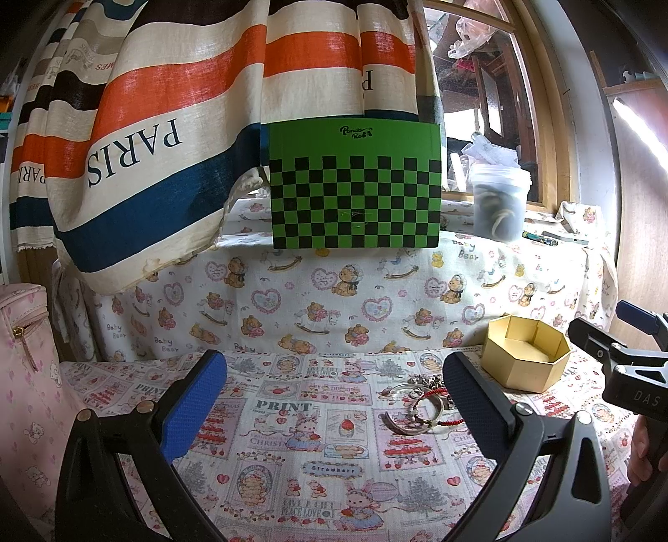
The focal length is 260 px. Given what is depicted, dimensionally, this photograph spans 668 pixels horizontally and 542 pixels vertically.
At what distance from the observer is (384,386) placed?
25.0 cm

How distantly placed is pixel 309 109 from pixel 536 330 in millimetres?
450

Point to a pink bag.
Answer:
(25, 355)

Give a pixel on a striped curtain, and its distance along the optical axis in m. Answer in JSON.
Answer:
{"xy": [167, 125], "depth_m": 0.205}

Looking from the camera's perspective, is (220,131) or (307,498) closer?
(307,498)

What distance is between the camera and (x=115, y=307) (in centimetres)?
31.0

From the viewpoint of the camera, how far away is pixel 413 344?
0.314 m

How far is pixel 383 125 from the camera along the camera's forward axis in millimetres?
210

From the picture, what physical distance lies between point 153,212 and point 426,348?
1.218 ft

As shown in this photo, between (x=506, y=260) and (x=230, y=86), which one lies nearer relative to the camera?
(x=230, y=86)

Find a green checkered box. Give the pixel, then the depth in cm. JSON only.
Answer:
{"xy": [355, 188], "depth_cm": 23.3}

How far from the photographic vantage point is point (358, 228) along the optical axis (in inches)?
9.72

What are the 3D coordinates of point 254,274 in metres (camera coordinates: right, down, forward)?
(-0.089, -0.004, 0.286)

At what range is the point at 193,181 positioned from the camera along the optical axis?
9.68 inches

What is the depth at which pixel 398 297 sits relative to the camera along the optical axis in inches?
11.56

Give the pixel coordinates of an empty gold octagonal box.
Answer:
(525, 358)

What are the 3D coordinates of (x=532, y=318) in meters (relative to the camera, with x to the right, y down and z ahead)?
(0.304, 0.061, 0.298)

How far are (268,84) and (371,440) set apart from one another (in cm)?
43.3

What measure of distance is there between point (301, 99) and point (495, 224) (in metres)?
0.313

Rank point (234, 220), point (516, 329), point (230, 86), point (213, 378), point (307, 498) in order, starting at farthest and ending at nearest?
point (234, 220), point (516, 329), point (230, 86), point (307, 498), point (213, 378)

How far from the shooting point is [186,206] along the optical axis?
24.8cm
